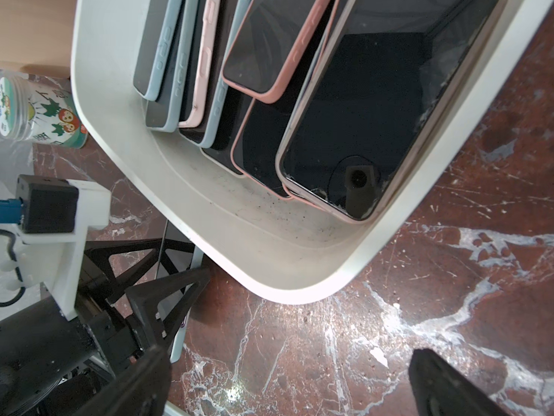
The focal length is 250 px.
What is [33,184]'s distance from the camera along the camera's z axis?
163 millimetres

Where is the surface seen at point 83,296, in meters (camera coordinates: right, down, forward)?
(-0.150, 0.065, 0.204)

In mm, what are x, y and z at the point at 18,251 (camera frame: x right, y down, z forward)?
(-170, 27, 176)

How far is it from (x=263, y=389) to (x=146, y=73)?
1.082 feet

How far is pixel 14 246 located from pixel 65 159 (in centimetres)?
39.1

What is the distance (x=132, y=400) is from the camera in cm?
7.4

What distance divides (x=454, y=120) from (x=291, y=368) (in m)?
0.237

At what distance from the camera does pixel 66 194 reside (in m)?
0.174

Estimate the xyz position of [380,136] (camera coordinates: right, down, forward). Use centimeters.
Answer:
(6.6, -4.3, 16.0)

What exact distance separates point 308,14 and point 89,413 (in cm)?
21.6

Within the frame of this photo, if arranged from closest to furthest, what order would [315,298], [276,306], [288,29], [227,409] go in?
[315,298], [288,29], [276,306], [227,409]

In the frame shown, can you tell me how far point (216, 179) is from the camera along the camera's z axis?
272mm

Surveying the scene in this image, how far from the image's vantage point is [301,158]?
17.7cm

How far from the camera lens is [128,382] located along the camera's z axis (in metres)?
0.075

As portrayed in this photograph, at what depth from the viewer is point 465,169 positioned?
0.546 feet

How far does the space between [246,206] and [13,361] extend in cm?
18.9

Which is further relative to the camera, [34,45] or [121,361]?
[34,45]

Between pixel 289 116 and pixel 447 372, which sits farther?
pixel 289 116

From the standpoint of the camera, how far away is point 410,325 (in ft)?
0.613

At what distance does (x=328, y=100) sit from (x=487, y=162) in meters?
0.111

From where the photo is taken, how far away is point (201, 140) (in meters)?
0.250

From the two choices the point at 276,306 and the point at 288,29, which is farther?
the point at 276,306

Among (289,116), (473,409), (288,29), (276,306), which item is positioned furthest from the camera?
(276,306)
